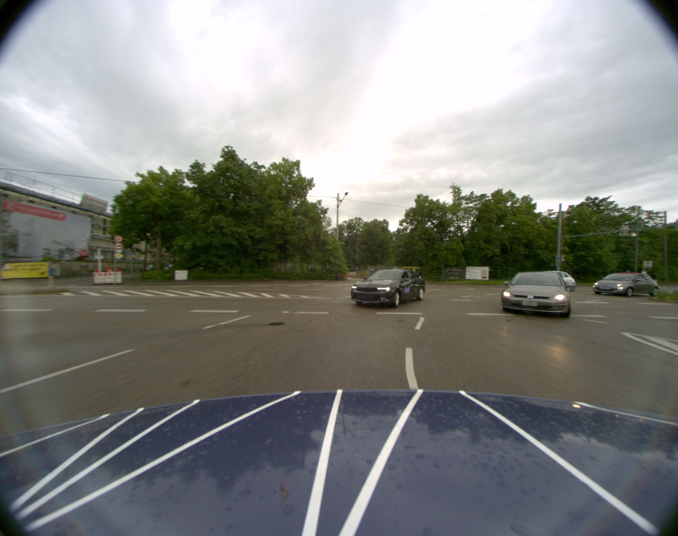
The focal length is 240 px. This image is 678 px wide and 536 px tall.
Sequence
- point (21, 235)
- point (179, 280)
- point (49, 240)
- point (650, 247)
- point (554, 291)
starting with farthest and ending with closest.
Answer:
point (650, 247), point (49, 240), point (21, 235), point (179, 280), point (554, 291)

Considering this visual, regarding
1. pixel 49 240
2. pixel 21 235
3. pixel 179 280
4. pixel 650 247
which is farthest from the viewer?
pixel 650 247

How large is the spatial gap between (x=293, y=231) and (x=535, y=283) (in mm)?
21321

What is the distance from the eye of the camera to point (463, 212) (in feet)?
103

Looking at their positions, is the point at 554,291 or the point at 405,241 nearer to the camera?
the point at 554,291

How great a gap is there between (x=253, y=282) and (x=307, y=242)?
8487 millimetres

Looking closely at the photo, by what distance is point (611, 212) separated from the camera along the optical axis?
3748 centimetres

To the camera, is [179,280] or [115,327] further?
[179,280]

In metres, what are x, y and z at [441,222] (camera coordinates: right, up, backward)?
(13.69, 6.54, -32.13)

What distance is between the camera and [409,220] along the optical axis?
35.6 metres

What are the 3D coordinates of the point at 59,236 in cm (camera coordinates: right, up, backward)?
(-4269, 515, -3622)

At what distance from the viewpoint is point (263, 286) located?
20.4 meters

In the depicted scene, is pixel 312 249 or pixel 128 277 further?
pixel 128 277

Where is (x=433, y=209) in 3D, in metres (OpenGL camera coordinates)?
(12.43, 8.17, -31.73)

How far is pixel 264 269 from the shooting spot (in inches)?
1088

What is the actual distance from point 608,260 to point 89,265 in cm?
7388

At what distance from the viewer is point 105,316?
740cm

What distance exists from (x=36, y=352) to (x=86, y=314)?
4130 mm

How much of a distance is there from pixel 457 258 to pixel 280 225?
22275 mm

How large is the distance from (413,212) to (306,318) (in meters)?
32.0

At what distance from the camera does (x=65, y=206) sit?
37.6 m

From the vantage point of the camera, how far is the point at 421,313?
8.18m

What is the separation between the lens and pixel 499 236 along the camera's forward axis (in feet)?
96.6
